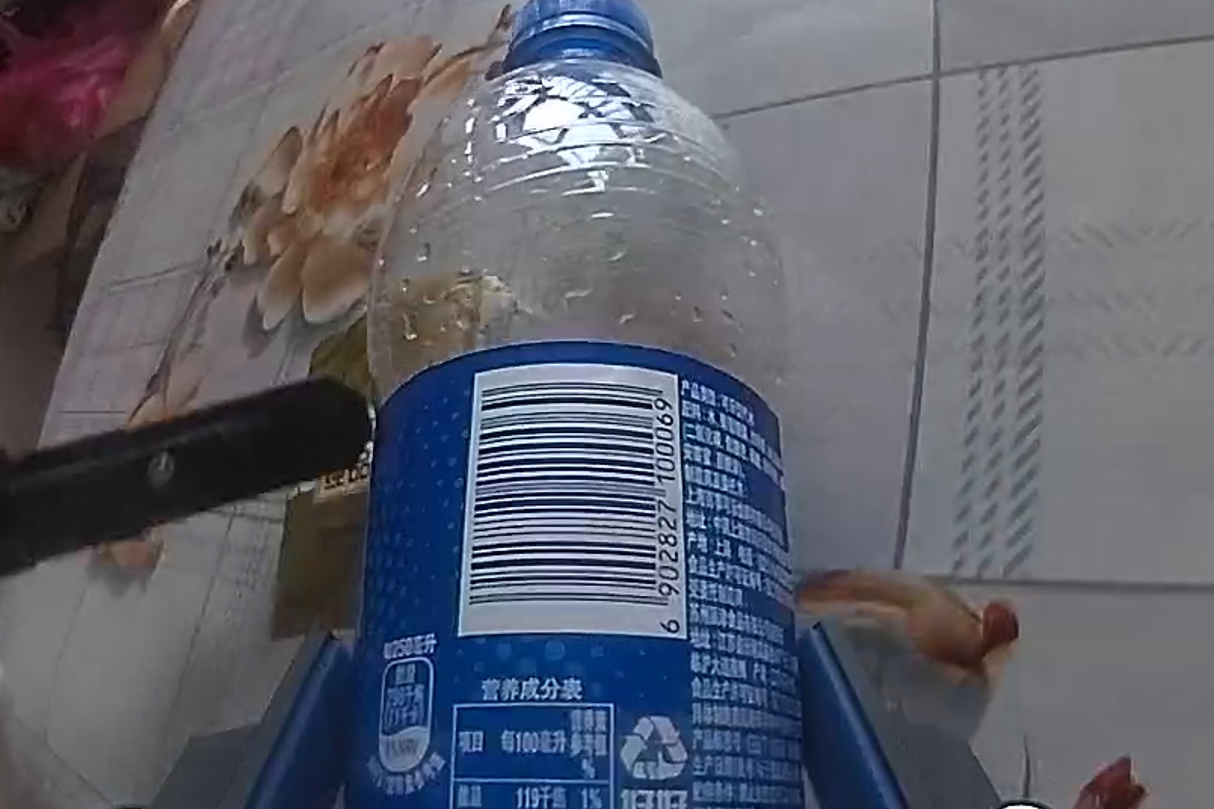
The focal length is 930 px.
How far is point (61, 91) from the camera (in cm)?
102.7
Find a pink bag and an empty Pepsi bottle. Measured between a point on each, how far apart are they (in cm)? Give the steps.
Pink bag: pixel (47, 64), depth ~ 101.7 cm
Empty Pepsi bottle: pixel (574, 577), depth ~ 9.8 cm
Offset in the image plane ~ 87.8 cm
Depth offset = 101.7 - 9.8 = 91.9 cm
Total distance = sqrt(offset in the image plane**2 + depth offset**2) = sqrt(87.8**2 + 91.9**2) = 127.1 cm
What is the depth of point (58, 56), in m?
1.028
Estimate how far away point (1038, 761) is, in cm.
11.6
